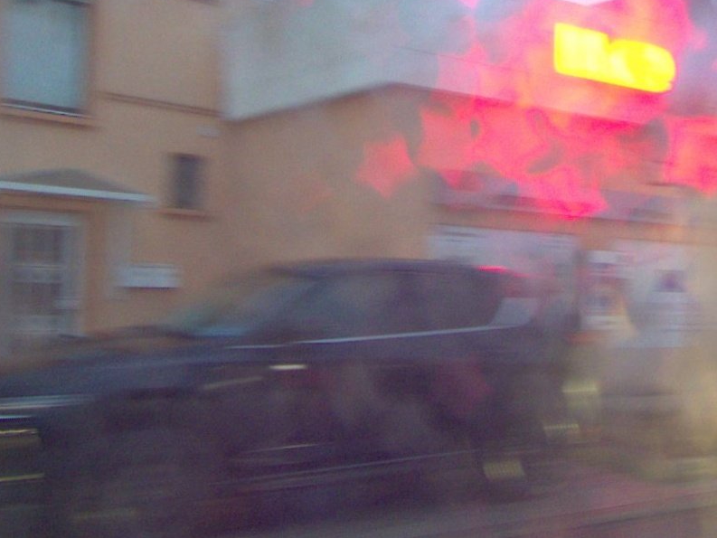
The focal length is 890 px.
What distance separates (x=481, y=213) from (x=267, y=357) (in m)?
6.33

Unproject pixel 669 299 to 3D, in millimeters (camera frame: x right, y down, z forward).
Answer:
(4567, 440, 12792)

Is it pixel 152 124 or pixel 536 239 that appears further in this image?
pixel 152 124

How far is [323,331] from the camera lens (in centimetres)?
651

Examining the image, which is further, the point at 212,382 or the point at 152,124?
the point at 152,124

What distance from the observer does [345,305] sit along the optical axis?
5991 millimetres

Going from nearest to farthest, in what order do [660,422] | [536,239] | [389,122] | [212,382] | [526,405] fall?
[212,382]
[526,405]
[660,422]
[389,122]
[536,239]

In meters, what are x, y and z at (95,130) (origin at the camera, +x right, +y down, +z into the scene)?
(-3.50, -1.78, 12.20)

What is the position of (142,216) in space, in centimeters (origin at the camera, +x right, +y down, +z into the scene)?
(-298, -70, 1262)

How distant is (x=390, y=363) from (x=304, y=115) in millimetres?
6701

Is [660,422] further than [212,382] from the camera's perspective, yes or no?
Yes

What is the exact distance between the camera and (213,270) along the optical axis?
1329 cm

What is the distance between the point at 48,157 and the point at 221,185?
2.51 m

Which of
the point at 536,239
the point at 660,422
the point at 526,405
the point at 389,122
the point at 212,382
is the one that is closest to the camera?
the point at 212,382

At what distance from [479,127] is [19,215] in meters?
6.01

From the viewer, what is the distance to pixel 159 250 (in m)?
12.8

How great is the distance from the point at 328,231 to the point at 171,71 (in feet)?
11.6

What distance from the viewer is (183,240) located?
13.0m

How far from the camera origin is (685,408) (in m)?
8.21

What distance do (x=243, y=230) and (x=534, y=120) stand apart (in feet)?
14.6

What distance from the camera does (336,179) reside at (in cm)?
1126

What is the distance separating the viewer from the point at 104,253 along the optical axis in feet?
40.3

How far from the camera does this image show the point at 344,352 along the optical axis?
18.2 ft
